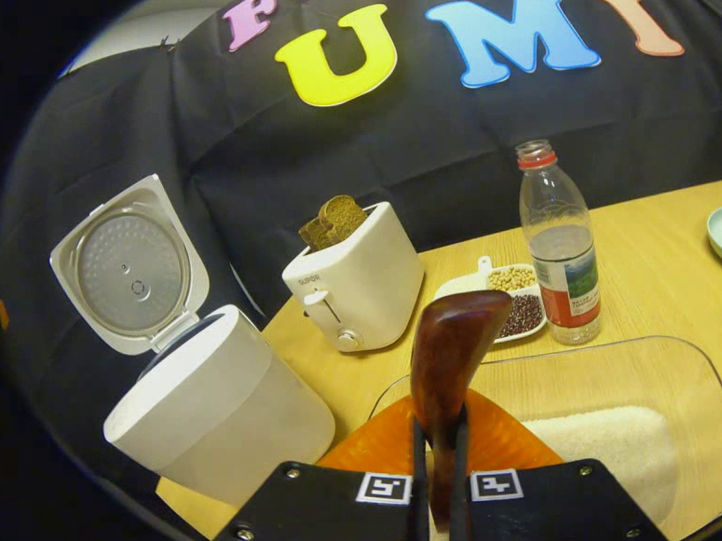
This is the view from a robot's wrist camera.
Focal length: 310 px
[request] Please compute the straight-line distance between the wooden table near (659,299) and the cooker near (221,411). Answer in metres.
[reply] 0.450
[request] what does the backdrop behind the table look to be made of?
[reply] black fabric
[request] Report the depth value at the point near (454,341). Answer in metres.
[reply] 0.081
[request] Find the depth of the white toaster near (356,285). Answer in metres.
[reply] 0.371
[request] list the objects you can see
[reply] An open white rice cooker, a toaster with bread, a bottle, a divided dish of grains or beans, a clear tray of white grains, a dark reddish-brown handled item in the gripper, and colorful letters on a black cloth.
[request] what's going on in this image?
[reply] A gripper holds a glossy reddish-brown implement over a table set with a white toaster, an open rice cooker, a bottle and some dry grains, with a black cloth behind.
